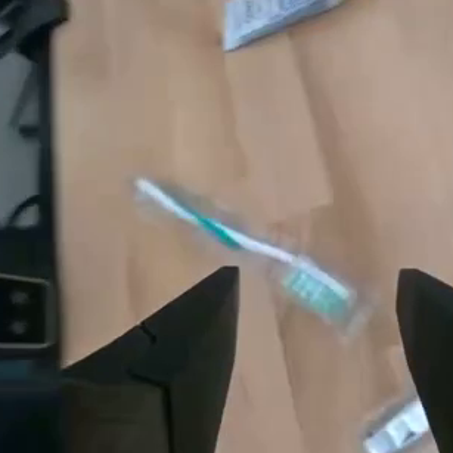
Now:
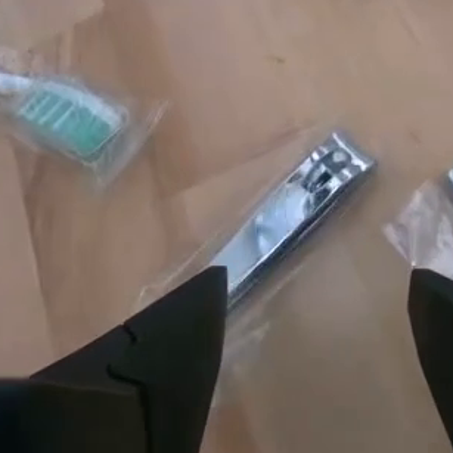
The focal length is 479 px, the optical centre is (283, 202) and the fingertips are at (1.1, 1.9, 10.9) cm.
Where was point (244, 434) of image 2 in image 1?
out of view
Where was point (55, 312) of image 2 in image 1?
[306, 428]
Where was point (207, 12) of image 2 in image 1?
[409, 222]
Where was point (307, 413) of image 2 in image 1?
out of view
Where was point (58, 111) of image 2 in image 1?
[313, 288]
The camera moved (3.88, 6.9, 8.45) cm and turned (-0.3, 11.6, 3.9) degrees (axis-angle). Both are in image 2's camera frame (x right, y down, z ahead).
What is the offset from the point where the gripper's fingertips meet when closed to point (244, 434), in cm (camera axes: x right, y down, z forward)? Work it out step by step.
In image 1: out of view, so can't triangulate
Depth ≈ 12.1 cm
Right of the camera = (x - centre x) · depth / focal length = (244 - 283) · 12.1 / 479 = -1.0 cm
Down from the camera = (y - centre y) · depth / focal length = (434 - 202) · 12.1 / 479 = 5.9 cm
Offset = (right, down, depth) - fingertips = (-1.0, 5.9, 12.1) - (1.1, 1.9, 10.9) = (-2.1, 4.0, 1.2) cm
Would closing now pinch that exact spot? no
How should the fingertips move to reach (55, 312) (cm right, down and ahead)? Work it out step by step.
In image 1: (306, 428)
Lens distortion: small
Without the rotation = (306, 428) rotated by (0.3, -11.6, -3.9) degrees = (224, 428)
Parallax in x = 224 - 55 = 169 px
Pixels from centre = 224 - 283 = -59 px
Depth = (focal length · move right - pixels from centre · move ahead) / parallax = (479 · 3.88 - (-59) · 8.45) / 169 = (1858.52 - (-498.55)) / 169 = 2357.07 / 169 = 13.9 cm
Right of the camera = (x - centre x) · depth / focal length = (55 - 283) · 13.9 / 479 = -6.6 cm
Down from the camera = (y - centre y) · depth / focal length = (312 - 202) · 13.9 / 479 = 3.2 cm
Offset = (right, down, depth) - fingertips = (-6.6, 3.2, 13.9) - (1.1, 1.9, 10.9) = (-7.7, 1.3, 3.0) cm
Would closing now pinch that exact spot? no
